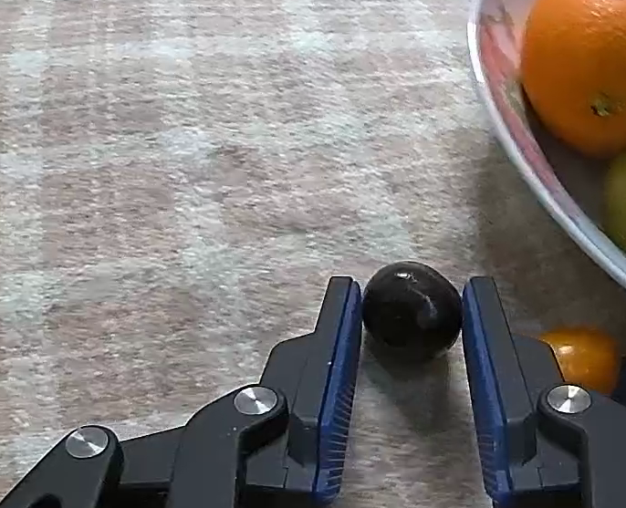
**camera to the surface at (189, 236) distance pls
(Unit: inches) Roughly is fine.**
About 6 in from the camera.

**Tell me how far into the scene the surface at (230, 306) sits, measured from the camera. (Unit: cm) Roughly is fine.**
Roughly 14 cm.

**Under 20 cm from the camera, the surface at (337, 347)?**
yes

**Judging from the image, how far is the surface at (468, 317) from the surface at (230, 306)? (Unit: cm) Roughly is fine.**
Around 6 cm, point to point.

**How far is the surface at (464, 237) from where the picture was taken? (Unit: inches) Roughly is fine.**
Looks like 6 in.

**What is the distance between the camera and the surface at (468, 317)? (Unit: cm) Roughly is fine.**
It's about 11 cm away.

